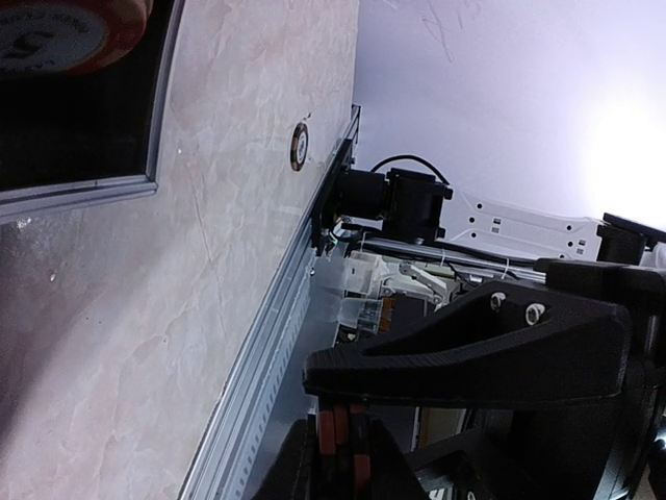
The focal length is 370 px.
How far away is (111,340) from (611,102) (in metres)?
0.710

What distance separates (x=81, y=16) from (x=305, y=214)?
33.2 centimetres

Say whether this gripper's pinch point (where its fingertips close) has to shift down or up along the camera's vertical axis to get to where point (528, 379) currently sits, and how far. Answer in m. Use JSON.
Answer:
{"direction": "up", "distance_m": 0.022}

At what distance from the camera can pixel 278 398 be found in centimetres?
35.7

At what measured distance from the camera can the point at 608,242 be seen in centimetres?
33.0

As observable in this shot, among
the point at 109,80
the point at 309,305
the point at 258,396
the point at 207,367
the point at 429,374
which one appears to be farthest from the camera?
the point at 309,305

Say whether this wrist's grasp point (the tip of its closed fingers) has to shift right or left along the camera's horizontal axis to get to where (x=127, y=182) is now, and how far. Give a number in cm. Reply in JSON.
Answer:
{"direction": "left", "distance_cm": 4.1}

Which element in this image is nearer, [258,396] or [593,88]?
[258,396]

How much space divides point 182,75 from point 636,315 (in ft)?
0.542

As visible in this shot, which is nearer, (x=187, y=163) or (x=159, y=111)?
(x=159, y=111)

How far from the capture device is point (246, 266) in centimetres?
22.7

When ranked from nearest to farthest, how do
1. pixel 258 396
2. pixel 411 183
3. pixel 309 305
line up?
pixel 258 396, pixel 411 183, pixel 309 305

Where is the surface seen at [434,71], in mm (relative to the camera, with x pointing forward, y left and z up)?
(529, -161, 288)

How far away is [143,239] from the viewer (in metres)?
0.118

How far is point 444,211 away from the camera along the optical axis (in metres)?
0.432

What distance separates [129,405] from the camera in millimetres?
118

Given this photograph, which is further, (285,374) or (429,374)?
(285,374)

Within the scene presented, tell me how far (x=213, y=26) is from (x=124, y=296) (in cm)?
11.2

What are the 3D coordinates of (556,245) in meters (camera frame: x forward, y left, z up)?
(0.382, -0.263, 0.007)

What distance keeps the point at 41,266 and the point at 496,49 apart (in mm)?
615

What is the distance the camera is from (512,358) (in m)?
0.073

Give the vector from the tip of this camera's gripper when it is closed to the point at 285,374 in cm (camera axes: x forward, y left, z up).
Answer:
(28.4, 5.4, -8.2)

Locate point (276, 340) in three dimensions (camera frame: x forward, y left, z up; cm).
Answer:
(32.3, 5.2, -8.0)

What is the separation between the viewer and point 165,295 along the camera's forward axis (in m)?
0.138

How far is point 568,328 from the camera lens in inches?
2.74

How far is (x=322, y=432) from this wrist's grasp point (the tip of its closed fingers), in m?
0.021

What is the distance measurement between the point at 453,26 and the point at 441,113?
0.147 metres
